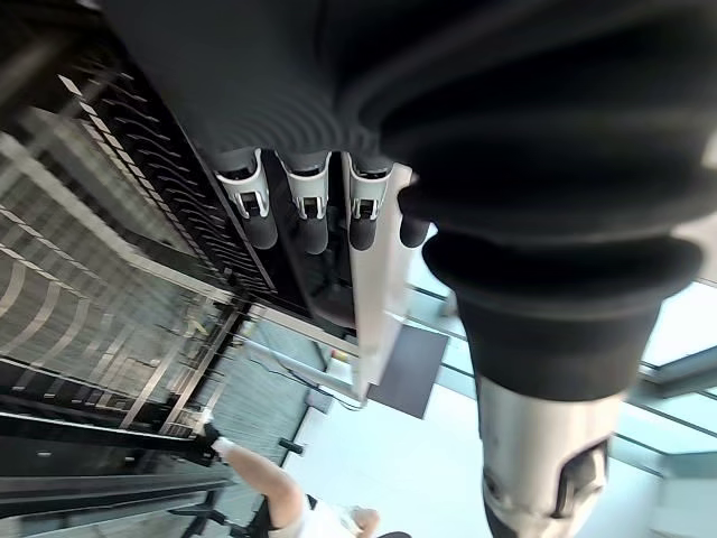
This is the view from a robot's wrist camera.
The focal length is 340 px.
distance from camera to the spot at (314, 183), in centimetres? The spot at (314, 183) sits about 16.0 centimetres away.
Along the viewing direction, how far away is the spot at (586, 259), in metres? It's about 0.070 metres away.
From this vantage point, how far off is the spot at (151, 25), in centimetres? The camera is 6.1 centimetres from the spot at (151, 25).
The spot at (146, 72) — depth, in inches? Maybe 2.9 inches.
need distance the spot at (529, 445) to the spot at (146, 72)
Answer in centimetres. Roughly 14.9 centimetres in a straight line.
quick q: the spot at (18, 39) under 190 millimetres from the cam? no
